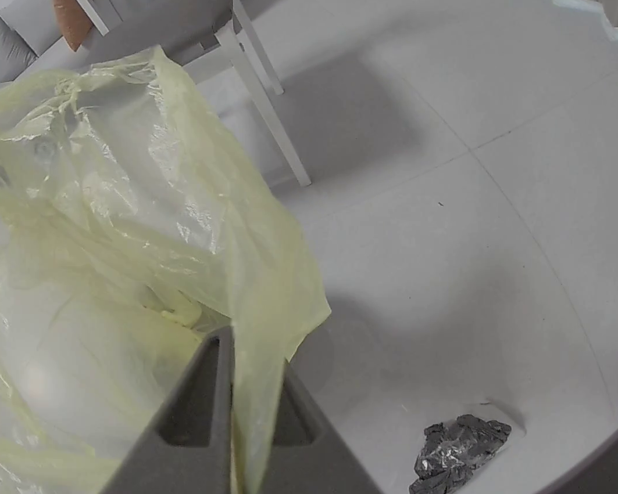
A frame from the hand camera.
the spot at (x=299, y=366) or the spot at (x=324, y=101) in front	spot at (x=299, y=366)
depth of the spot at (x=190, y=54) (cm)	35
distance from the spot at (x=324, y=101) to the spot at (x=349, y=111) (cm)	9
the spot at (x=430, y=217) depth (from camera) (cm)	59
